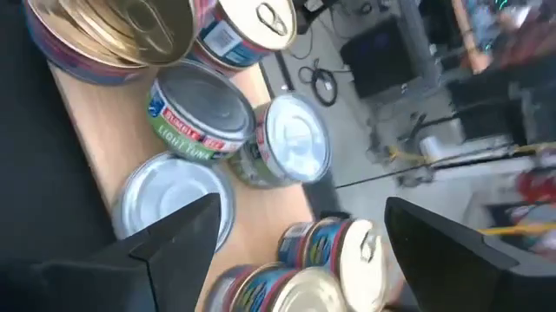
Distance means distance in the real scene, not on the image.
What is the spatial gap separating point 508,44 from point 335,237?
281.2 cm

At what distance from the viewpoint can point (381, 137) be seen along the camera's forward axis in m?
2.47

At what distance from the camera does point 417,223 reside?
0.275 feet

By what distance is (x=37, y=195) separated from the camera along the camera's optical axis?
0.20 meters

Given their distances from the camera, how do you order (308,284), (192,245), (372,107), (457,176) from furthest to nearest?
(457,176) → (372,107) → (308,284) → (192,245)

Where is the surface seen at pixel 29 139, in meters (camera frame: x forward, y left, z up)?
(0.208, 0.188, 0.013)

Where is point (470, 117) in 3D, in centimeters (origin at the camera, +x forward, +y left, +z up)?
(280.8, -189.4, 40.0)

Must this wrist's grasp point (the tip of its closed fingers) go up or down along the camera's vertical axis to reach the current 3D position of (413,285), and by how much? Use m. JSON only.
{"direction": "down", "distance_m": 0.022}

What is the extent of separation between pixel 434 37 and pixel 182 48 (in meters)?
2.50

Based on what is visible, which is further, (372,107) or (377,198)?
(372,107)

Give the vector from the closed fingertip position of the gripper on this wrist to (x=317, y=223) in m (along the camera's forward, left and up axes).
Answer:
(0.177, -0.026, -0.049)

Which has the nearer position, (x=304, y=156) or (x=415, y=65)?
(x=304, y=156)

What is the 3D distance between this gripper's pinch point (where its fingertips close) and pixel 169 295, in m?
0.06

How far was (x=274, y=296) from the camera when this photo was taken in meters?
0.18

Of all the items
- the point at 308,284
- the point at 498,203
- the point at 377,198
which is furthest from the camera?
the point at 498,203

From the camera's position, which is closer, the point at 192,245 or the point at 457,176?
the point at 192,245

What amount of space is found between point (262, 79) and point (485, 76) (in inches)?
111.62

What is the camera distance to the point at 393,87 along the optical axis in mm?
2151

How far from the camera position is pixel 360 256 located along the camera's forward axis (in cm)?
25.3

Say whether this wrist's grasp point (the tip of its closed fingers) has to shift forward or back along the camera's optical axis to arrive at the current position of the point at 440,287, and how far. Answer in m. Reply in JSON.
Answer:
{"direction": "back", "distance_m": 0.035}

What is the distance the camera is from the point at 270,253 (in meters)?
0.29

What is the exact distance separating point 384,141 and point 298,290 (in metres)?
2.48

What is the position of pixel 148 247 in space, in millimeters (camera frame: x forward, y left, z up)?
(64, 30, -21)

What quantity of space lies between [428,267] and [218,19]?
201 mm

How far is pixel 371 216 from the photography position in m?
2.10

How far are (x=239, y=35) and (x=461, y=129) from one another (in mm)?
3873

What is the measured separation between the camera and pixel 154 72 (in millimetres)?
240
